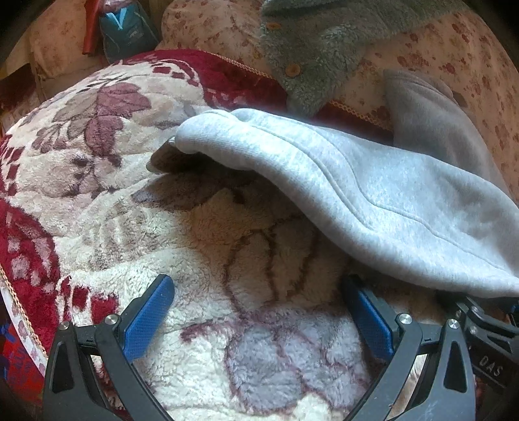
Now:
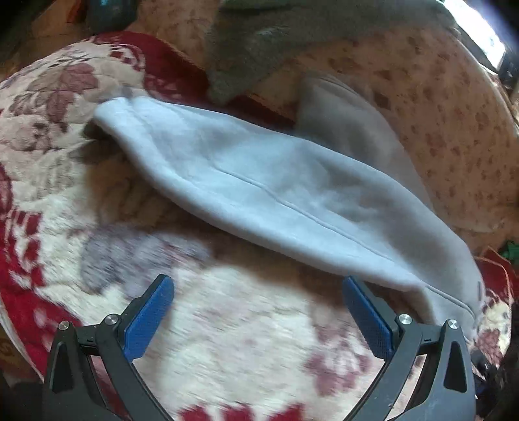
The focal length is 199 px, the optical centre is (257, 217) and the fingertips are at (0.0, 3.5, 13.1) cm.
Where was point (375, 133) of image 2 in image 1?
[471, 138]
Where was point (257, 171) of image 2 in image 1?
[407, 201]
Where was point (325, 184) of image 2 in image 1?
[455, 204]
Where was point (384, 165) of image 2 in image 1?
[486, 172]
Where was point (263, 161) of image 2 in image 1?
[406, 187]
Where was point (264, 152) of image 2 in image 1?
[401, 176]
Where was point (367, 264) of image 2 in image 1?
[500, 282]
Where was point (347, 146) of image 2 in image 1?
[454, 157]
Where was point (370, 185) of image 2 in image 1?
[486, 199]
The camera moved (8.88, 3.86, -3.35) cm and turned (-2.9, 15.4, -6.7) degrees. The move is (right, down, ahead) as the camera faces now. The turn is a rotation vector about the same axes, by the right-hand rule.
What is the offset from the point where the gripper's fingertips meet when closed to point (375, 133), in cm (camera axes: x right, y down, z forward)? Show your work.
In image 1: (471, 138)
Lens distortion: too large to triangulate
Depth by eye ≈ 23.4 cm
Right of the camera ≈ 17.1 cm
Down from the camera ≈ -12.2 cm
From the fingertips = (right, down, depth) − fingertips = (17.1, -12.2, 23.4) − (0.0, 3.5, 13.1) = (17.1, -15.7, 10.3) cm
Is that point where the fingertips would close? no
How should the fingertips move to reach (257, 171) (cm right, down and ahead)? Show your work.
In image 1: (407, 201)
Lens distortion: too large to triangulate
Depth by eye ≈ 19.2 cm
Right of the camera = (x − centre x) × depth ÷ focal length = (257 − 257) × 19.2 ÷ 199 = 0.0 cm
Down from the camera = (y − centre y) × depth ÷ focal length = (171 − 217) × 19.2 ÷ 199 = -4.4 cm
From the fingertips = (right, down, depth) − fingertips = (0.0, -4.4, 19.2) − (0.0, 3.5, 13.1) = (0.0, -7.9, 6.1) cm
Is that point where the fingertips would close? no
